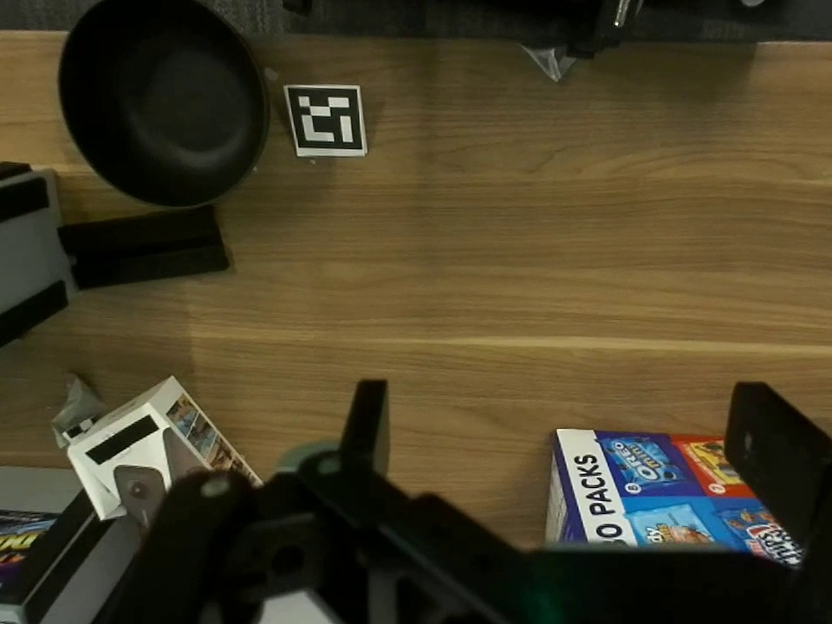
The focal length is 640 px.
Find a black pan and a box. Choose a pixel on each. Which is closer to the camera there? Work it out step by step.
Black pan: at (159, 76), depth: about 58.0 cm
Box: at (155, 440), depth: about 64.7 cm
Comparison: 58.0 < 64.7
Answer: black pan
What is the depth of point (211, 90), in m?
0.583
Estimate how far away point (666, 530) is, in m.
0.548
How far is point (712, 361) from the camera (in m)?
0.665
